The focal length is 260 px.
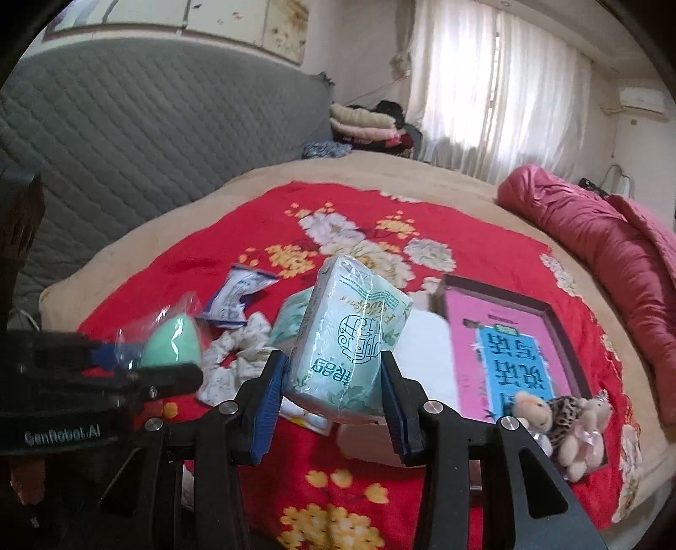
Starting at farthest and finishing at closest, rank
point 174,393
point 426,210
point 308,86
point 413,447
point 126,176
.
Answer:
point 308,86 > point 426,210 > point 126,176 > point 174,393 > point 413,447

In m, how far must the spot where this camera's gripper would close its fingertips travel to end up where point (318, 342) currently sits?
0.028

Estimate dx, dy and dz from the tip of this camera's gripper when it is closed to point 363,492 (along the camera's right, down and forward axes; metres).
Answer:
(0.023, 0.123, 0.030)

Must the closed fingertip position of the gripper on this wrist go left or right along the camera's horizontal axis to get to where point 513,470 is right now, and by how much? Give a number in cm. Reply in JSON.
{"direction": "right", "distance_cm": 4.5}

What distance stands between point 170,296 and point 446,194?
3.268 feet

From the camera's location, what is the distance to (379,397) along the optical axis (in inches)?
4.04

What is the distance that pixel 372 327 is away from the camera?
0.384 feet

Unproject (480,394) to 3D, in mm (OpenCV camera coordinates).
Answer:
(159, 113, 233)

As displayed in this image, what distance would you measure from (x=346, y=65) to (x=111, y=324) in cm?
306.9

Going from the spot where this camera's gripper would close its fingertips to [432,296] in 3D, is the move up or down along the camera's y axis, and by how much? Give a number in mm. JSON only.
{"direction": "up", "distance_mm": 26}

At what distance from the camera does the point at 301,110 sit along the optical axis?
1.220 metres

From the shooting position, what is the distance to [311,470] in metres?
0.173

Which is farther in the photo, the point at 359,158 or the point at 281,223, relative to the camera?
the point at 359,158

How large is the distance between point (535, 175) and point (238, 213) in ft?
3.931

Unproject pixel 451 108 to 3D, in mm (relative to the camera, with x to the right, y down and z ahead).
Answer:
(1208, -1852, 1984)

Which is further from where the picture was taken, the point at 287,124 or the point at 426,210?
the point at 287,124

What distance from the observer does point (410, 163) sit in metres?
1.452

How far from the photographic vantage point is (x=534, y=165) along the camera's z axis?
847 mm

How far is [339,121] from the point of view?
166.3 cm

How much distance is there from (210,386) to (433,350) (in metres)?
0.200

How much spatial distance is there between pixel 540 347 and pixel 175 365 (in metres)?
0.434

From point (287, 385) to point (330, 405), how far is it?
1.9 centimetres

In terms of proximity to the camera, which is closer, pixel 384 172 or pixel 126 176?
pixel 126 176

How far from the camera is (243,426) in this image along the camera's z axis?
0.070 metres

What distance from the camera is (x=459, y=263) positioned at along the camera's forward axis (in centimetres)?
47.6

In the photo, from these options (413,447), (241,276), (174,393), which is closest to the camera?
(413,447)

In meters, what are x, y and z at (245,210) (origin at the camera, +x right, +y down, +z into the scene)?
(-0.203, -0.182, 0.558)
